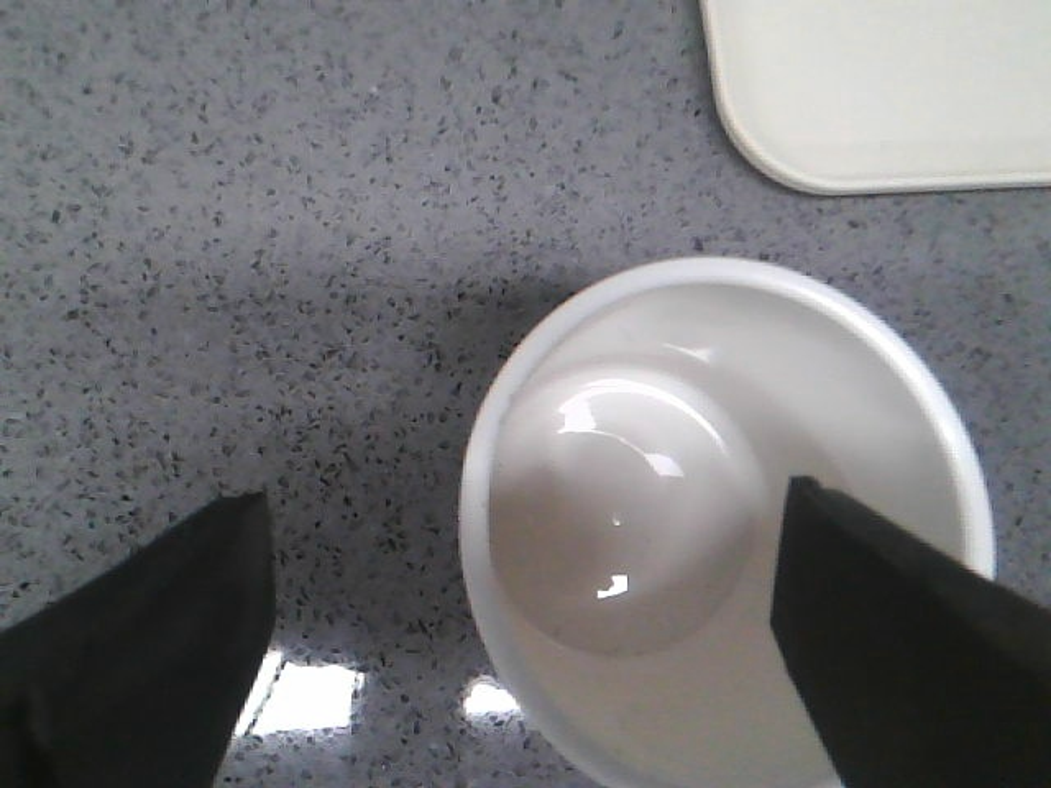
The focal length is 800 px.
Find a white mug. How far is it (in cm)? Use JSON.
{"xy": [725, 508], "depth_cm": 22.5}
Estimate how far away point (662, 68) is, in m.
0.25
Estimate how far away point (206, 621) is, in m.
0.09
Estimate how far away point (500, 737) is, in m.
0.21
